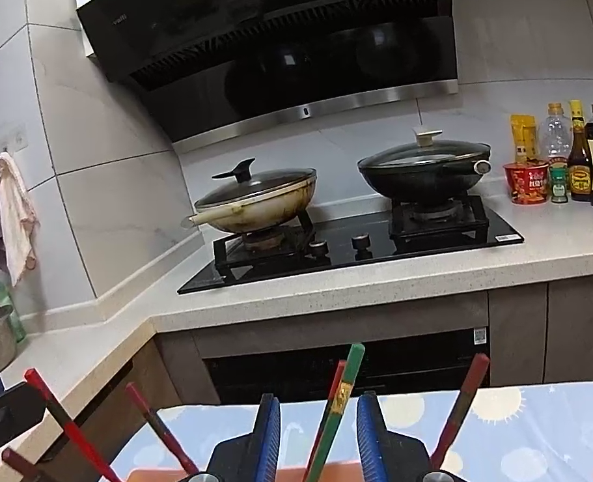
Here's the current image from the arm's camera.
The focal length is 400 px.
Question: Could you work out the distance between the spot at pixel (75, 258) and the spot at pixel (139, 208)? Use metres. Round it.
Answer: Just about 0.29 metres.

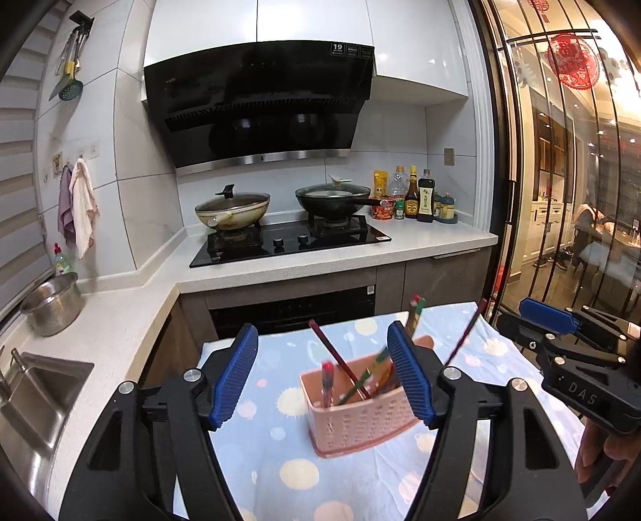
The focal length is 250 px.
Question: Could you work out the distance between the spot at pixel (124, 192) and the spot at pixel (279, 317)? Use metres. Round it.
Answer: Just about 0.68 metres.

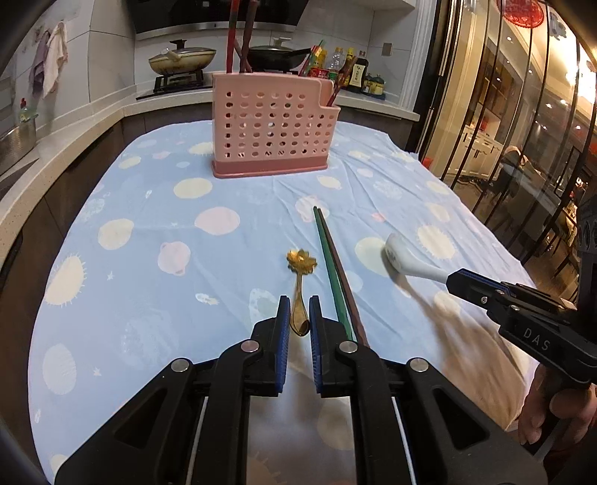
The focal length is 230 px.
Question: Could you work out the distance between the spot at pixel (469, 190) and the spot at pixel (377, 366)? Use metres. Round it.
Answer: Just about 3.49 metres.

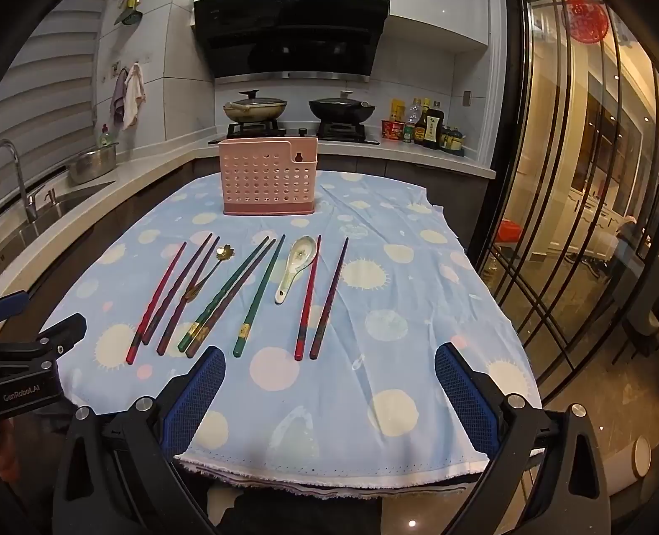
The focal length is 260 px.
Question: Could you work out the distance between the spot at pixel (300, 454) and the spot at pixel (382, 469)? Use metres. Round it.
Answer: Just about 0.07 metres.

